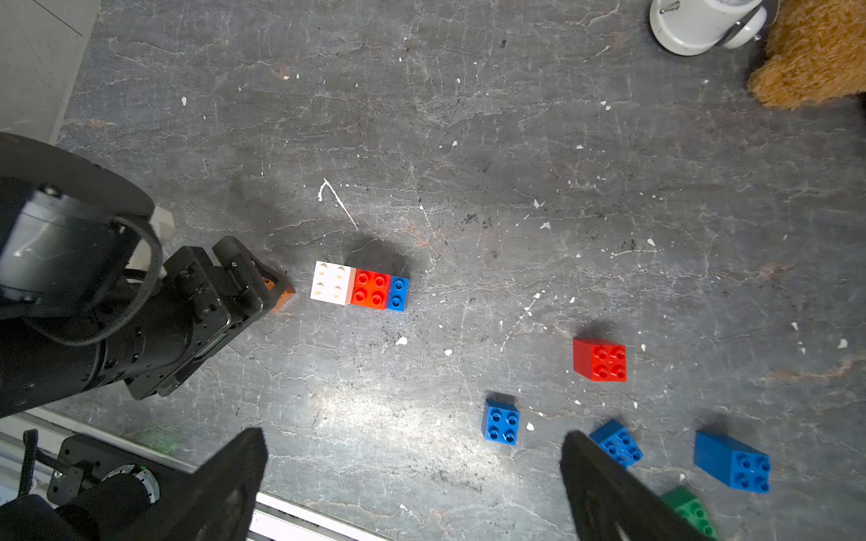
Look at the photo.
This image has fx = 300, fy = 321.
<question>Which has less clearance from the photo's bottom edge, the white square studded plastic brick seen at (332, 277) or the green long brick seen at (681, 500)?</question>
<answer>The green long brick.</answer>
<question>Zoomed in at the bottom of this image and scrolling up, which of the green long brick seen at (681, 500) or the white square studded plastic brick seen at (332, 277) comes into view first?</question>
<answer>The green long brick.</answer>
<question>Suppose the green long brick seen at (681, 500) is to be moved into the white square studded plastic brick seen at (332, 277)'s column of the photo. Is the needed shift toward the right?</question>
<answer>No.</answer>
<question>Which way should a wrist camera swing, left or right, to re-center its view from the green long brick seen at (681, 500) to the white square studded plastic brick seen at (332, 277)?</question>
<answer>Left.</answer>
